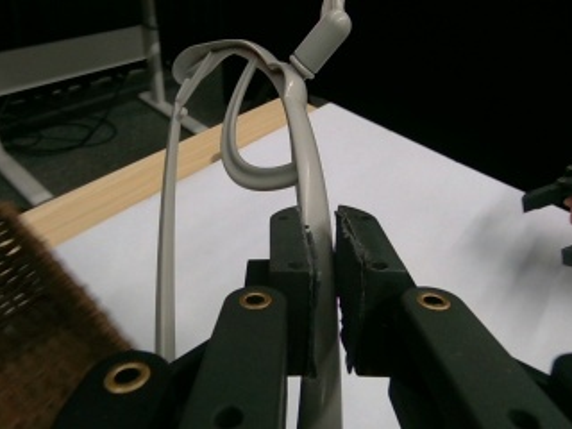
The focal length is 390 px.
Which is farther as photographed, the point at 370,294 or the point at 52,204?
the point at 52,204

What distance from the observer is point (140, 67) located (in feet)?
7.42

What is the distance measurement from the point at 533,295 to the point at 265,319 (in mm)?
483

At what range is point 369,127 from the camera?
2.260 feet

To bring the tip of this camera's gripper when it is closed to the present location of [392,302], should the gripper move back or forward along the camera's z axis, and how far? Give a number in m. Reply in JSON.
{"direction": "back", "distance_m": 0.038}

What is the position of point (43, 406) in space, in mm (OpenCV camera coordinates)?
(-184, 146, 292)

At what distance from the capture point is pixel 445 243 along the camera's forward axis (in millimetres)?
491

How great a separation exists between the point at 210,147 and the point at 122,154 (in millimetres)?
1214

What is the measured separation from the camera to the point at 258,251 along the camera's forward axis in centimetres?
45.1

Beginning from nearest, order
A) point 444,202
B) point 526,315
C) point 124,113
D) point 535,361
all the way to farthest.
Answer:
point 535,361
point 526,315
point 444,202
point 124,113

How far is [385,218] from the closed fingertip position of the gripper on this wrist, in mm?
419

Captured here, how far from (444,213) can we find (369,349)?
50.0cm

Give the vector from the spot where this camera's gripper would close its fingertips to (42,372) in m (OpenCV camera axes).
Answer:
(-0.206, 0.120, 0.196)

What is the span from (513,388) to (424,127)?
0.94 metres

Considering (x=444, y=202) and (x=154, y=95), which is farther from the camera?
(x=154, y=95)

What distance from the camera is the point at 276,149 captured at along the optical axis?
2.014 feet

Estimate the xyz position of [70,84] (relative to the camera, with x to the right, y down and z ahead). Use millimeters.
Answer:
(-1111, -669, 1991)

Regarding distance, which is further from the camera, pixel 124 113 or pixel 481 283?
pixel 124 113

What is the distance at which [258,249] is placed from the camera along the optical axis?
0.45 metres

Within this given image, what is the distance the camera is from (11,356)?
1.036ft

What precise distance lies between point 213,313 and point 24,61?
157.2 cm

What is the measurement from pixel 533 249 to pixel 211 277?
1.348 ft

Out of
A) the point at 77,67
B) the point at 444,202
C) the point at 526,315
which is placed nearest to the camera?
the point at 526,315

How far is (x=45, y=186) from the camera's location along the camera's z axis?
4.826 ft

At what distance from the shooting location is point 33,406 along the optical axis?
0.955 ft

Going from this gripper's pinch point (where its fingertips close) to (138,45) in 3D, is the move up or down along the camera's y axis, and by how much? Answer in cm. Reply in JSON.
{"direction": "up", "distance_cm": 78.0}

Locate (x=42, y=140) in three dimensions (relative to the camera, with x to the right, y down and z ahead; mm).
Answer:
(-1067, -324, 1687)
